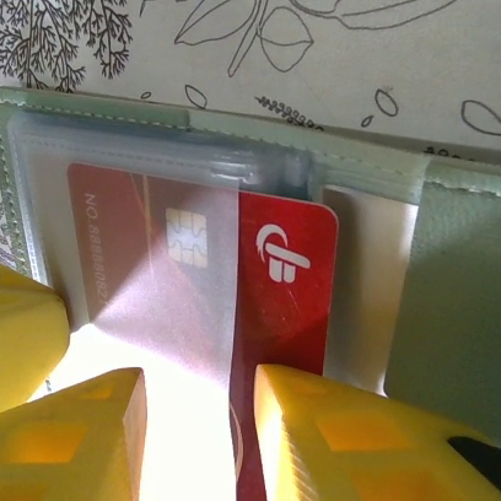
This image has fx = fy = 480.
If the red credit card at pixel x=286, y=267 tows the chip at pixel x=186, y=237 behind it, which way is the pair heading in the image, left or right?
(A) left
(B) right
B
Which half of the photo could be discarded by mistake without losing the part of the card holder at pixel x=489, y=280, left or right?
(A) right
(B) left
B
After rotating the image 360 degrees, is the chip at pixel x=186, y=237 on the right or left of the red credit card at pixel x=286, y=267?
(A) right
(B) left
B
